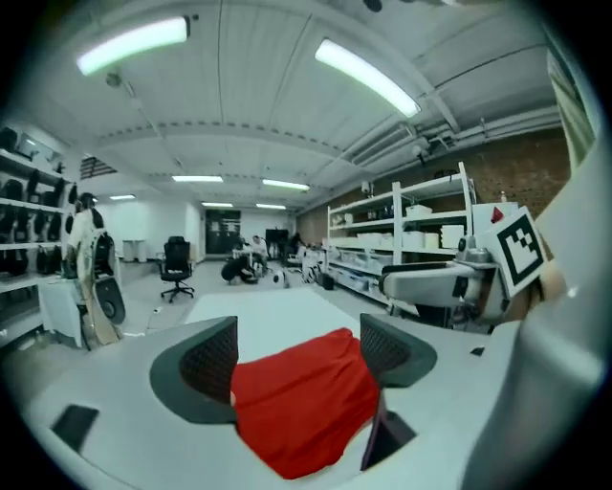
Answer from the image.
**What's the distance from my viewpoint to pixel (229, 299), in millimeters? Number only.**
659

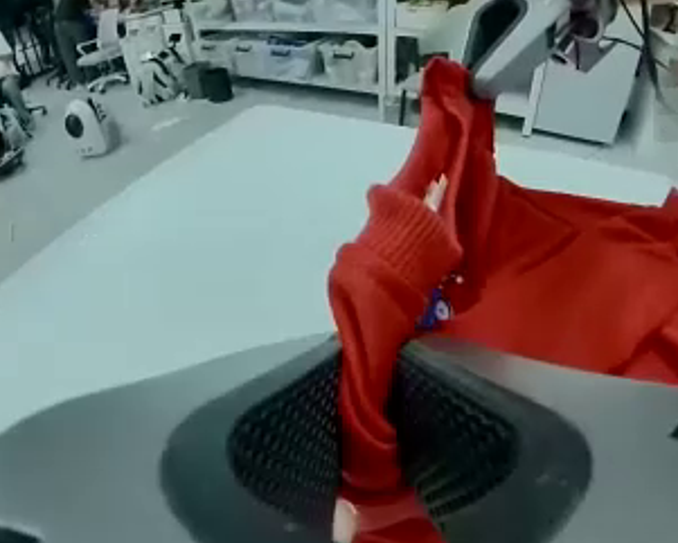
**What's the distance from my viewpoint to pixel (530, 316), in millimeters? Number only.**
247

